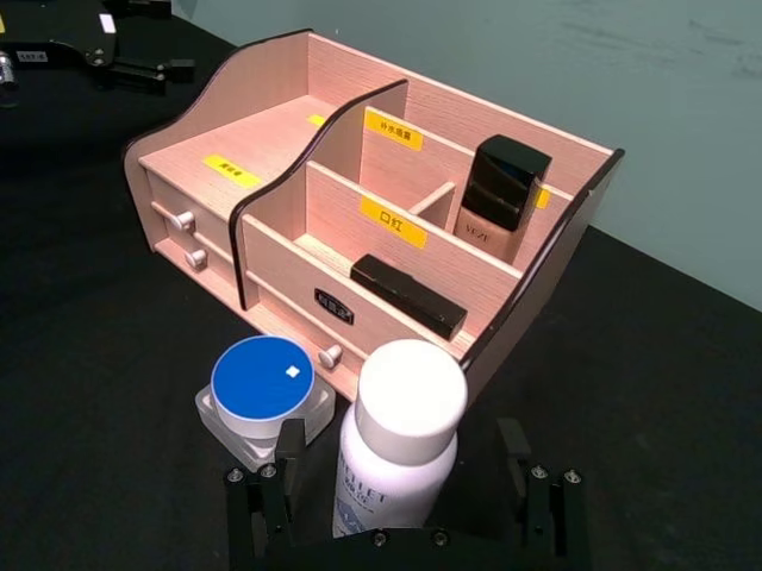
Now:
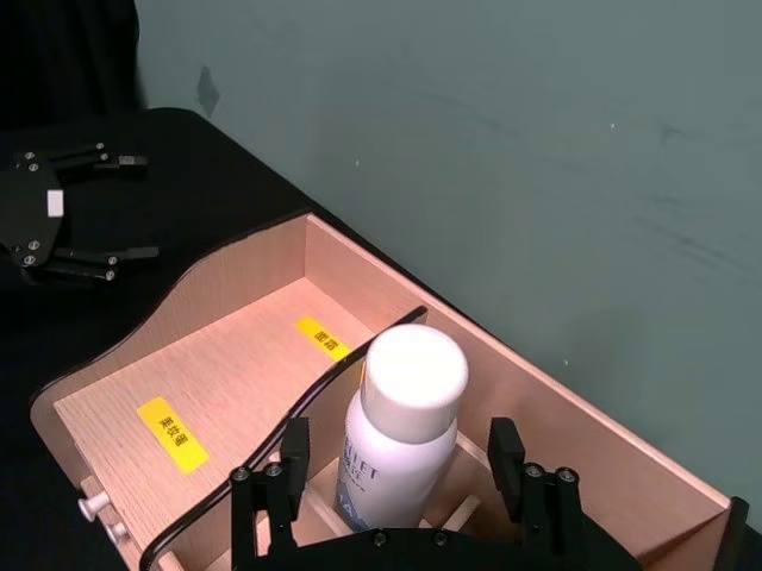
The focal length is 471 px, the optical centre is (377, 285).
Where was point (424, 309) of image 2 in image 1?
[405, 81]
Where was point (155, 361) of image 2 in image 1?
[205, 137]
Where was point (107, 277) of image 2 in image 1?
[159, 78]
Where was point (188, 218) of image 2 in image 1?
[192, 93]
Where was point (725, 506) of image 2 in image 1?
[610, 153]
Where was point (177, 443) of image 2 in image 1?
[236, 174]
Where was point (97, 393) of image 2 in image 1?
[168, 153]
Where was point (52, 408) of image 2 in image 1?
[139, 161]
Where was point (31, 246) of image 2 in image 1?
[97, 52]
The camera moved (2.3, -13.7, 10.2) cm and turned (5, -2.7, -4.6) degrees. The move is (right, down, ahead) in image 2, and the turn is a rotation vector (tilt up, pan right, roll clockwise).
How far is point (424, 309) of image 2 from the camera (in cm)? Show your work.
Same point in image 1: (405, 81)
Lens distortion: small
Corrected for the turn = (405, 81) rotated by (-5, 2.7, 4.6) degrees = (440, 131)
Parallax in y = 131 - 309 = -178 px
Pixels from centre = 131 - 285 = -154 px
Depth = (focal length · move down - pixels from centre · move ahead) / parallax = (471 · (-13.7) - (-154) · 10.2) / (-178) = (-6452.7 - (-1570.8)) / (-178) = -4881.9 / (-178) = 27.4 cm
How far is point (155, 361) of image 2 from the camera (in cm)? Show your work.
Same point in image 1: (205, 137)
Lens distortion: small
Corrected for the turn = (205, 137) rotated by (-5, 2.7, 4.6) degrees = (244, 171)
Parallax in y = 171 - 361 = -190 px
Pixels from centre = 171 - 285 = -114 px
Depth = (focal length · move down - pixels from centre · move ahead) / parallax = (471 · (-13.7) - (-114) · 10.2) / (-190) = (-6452.7 - (-1162.8)) / (-190) = -5289.9 / (-190) = 27.8 cm
